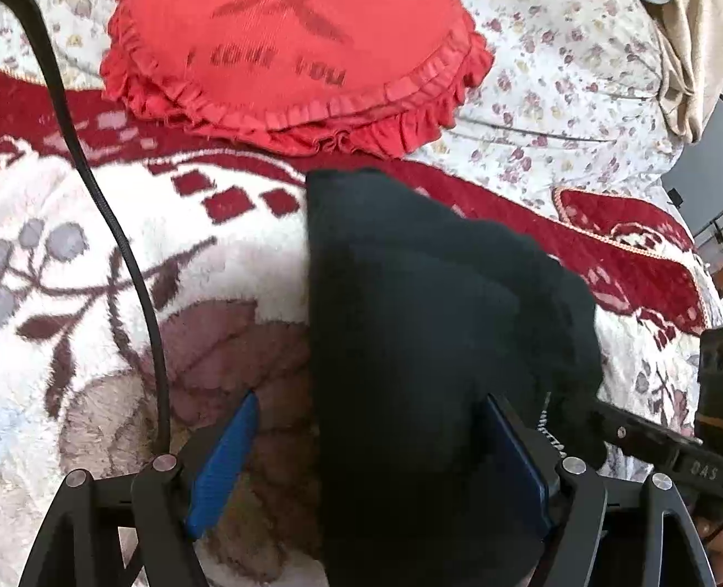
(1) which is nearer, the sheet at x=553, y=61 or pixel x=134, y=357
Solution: Pixel x=134, y=357 is closer to the camera.
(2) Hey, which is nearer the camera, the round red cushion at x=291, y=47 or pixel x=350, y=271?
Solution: Pixel x=350, y=271 is in front.
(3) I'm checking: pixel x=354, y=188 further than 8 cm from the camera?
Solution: yes
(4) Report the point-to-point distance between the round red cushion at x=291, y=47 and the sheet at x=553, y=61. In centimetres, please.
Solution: That's roughly 48.4 cm.
